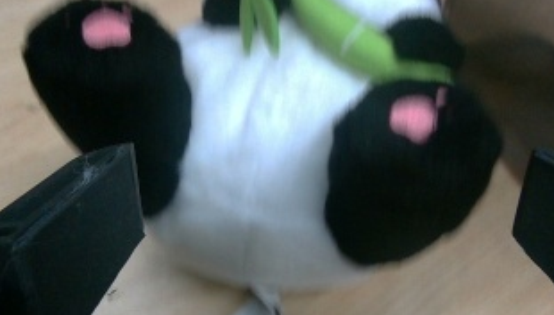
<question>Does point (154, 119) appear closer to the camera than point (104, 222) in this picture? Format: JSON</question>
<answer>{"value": false}</answer>
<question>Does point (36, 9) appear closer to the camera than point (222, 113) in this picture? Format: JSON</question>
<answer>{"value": false}</answer>
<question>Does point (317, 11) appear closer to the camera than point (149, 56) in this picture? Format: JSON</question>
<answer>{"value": false}</answer>
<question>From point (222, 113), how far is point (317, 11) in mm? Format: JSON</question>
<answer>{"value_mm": 55}</answer>
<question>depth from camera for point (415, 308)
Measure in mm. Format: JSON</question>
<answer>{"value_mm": 191}</answer>
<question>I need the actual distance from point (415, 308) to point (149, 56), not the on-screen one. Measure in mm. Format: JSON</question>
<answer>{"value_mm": 167}</answer>
